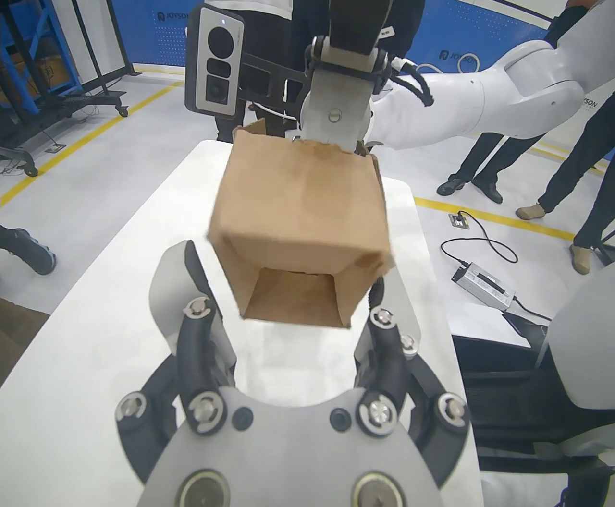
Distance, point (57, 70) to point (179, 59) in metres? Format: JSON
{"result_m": 1.27}
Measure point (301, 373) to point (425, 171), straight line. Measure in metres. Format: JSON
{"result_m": 2.10}
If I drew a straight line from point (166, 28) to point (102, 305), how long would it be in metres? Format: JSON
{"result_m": 3.52}
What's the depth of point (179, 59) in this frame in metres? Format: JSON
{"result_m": 2.60}
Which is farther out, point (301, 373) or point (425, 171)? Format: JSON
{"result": "point (425, 171)"}
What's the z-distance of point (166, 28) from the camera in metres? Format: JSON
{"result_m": 2.35}
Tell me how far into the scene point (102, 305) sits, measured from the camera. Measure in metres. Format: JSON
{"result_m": 0.32}
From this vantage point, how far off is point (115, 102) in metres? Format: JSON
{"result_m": 1.89}
